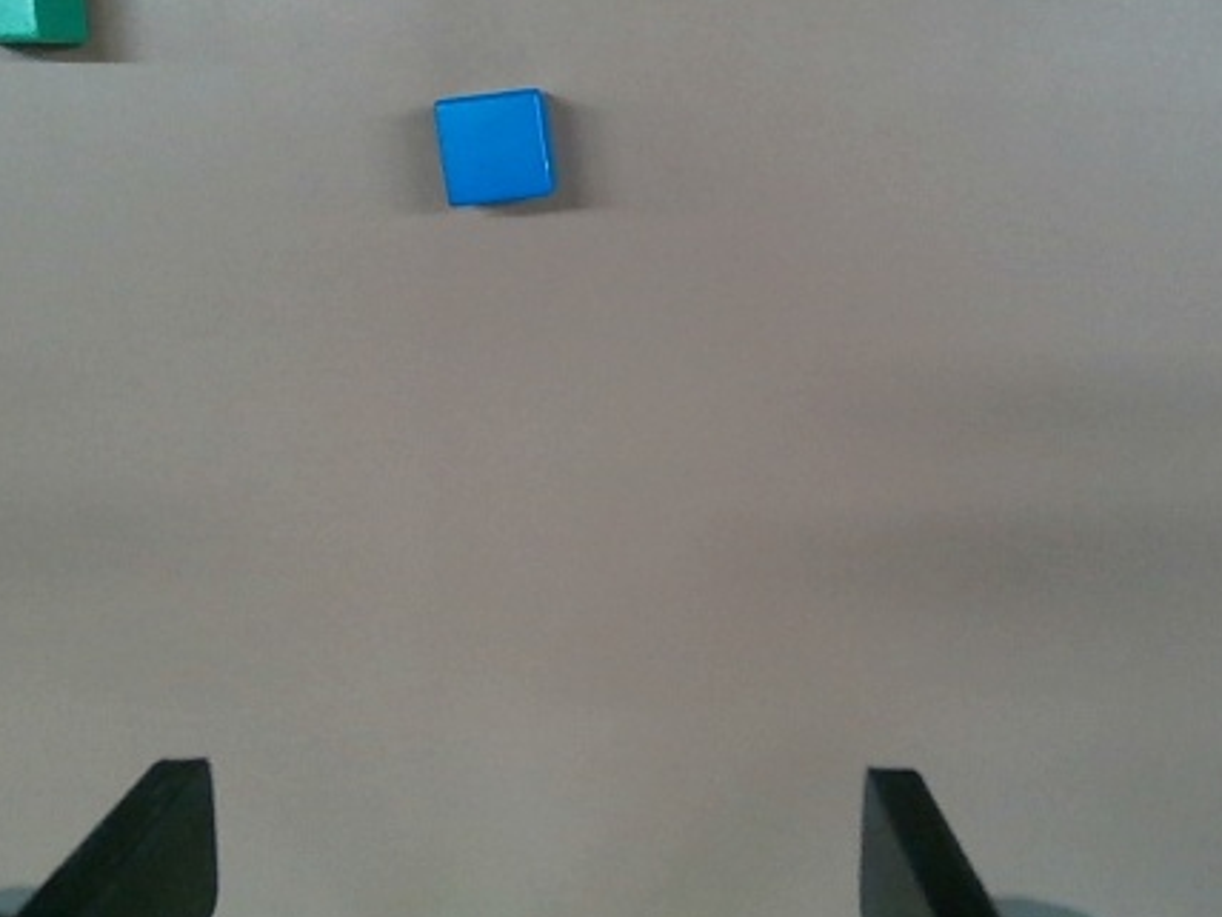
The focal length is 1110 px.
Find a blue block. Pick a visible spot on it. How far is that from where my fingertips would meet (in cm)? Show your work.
Where the fingertips would meet: pixel (551, 792), depth ~ 16.4 cm
Blue block: pixel (492, 135), depth ~ 51.8 cm
Ahead = object depth - fingertip depth = 51.8 - 16.4 = 35.4 cm
Right of the fingertips ~ -5.1 cm
Down from the fingertips ~ -17.9 cm
Total distance = sqrt(ahead**2 + right**2 + down**2) = sqrt(35.4**2 + (-5.1)**2 + (-17.9)**2) = 40.0 cm
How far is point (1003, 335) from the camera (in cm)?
58.7
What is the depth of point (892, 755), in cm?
64.8
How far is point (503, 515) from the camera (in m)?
0.610
